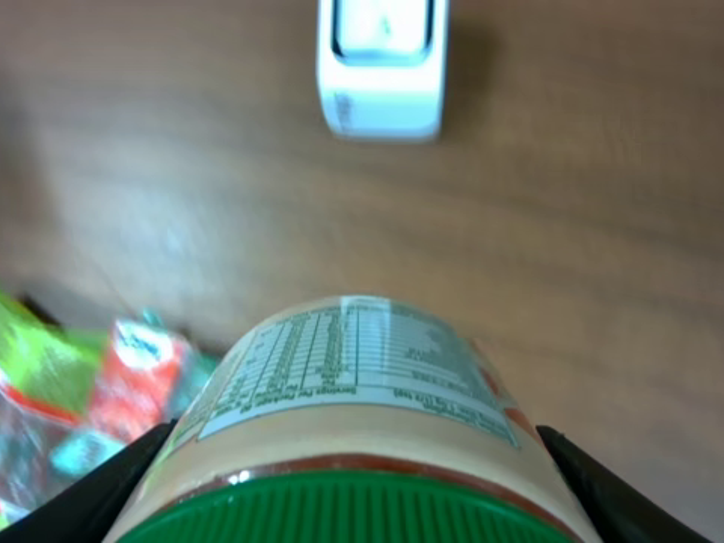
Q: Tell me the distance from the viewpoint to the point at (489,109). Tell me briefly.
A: Looking through the camera, the point at (489,109) is about 0.399 meters away.
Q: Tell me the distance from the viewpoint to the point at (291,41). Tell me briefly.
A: Looking through the camera, the point at (291,41) is about 0.431 meters away.
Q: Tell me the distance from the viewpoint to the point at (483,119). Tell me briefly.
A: Looking through the camera, the point at (483,119) is about 0.397 meters away.
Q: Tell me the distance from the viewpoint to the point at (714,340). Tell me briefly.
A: Looking through the camera, the point at (714,340) is about 0.343 meters away.
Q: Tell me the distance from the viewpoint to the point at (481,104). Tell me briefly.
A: Looking through the camera, the point at (481,104) is about 0.400 meters away.
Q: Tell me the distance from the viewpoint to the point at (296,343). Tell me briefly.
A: Looking through the camera, the point at (296,343) is about 0.083 meters away.
